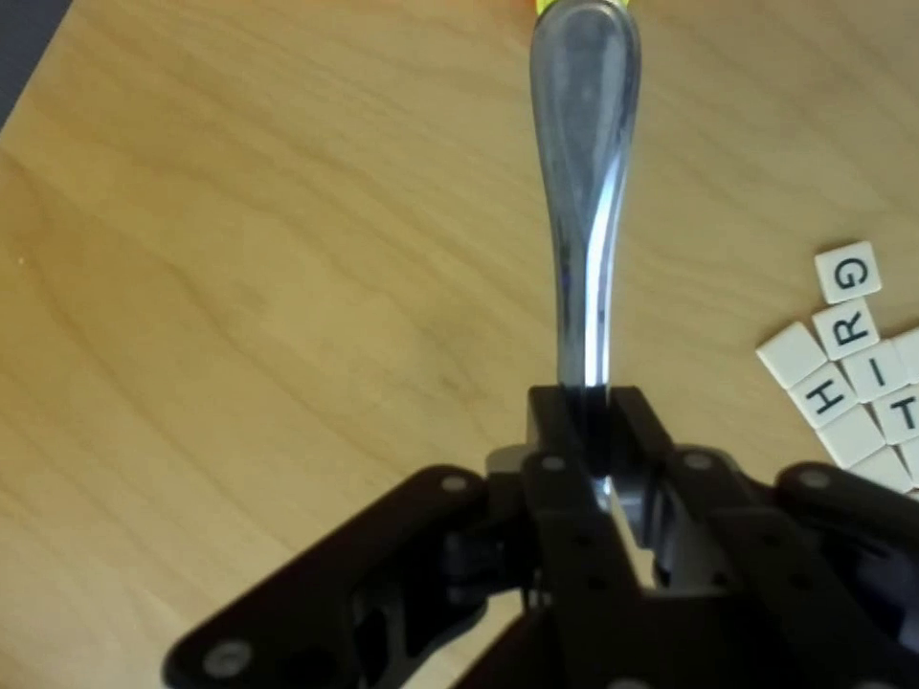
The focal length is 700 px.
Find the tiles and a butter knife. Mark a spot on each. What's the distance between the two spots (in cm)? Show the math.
Tiles: pixel (904, 417), depth ≈ 25.9 cm
Butter knife: pixel (586, 177), depth ≈ 15.7 cm
Gap in the image plane ≈ 14.9 cm
Depth gap = 25.9 - 15.7 = 10.2 cm
Distance = √(gap in the image plane² + depth gap²) = √(14.9² + 10.2²) = 18.1 cm
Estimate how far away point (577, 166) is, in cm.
15.6
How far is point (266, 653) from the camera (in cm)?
8.4
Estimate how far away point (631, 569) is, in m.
0.093
